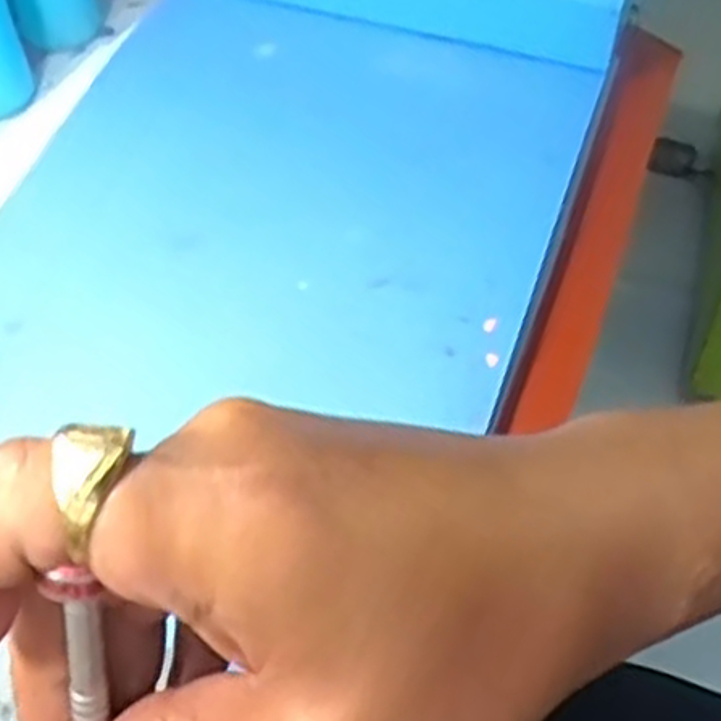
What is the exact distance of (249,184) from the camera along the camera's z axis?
443 millimetres

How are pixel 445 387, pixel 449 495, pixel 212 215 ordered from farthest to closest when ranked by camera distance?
pixel 212 215 → pixel 445 387 → pixel 449 495

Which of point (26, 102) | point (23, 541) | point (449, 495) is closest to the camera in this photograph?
point (23, 541)

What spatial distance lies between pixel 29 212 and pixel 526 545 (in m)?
0.296

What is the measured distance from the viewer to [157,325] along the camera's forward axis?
408 millimetres

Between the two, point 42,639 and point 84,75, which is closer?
point 42,639

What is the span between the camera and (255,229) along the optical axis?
426 mm

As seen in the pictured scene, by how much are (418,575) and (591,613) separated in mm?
42

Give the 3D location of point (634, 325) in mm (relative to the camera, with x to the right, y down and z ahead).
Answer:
(352, -46, 1406)

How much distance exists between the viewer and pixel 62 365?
399 millimetres

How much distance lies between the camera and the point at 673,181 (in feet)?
5.251

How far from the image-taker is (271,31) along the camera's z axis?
0.497 metres

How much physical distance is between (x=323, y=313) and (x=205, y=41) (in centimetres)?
16.5

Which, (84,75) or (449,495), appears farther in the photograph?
(84,75)

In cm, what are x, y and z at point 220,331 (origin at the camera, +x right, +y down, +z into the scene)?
(-5.2, -1.1, 40.4)

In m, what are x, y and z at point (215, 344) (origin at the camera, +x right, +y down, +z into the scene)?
(-0.053, -0.006, 0.402)

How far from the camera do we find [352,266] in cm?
41.4

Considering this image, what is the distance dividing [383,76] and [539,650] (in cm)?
33.7

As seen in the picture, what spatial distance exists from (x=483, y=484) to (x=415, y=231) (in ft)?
0.768

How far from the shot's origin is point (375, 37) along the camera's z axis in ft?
1.639

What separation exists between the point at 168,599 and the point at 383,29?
0.363 metres

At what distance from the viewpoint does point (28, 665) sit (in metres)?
0.230

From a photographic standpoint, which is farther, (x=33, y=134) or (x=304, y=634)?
(x=33, y=134)
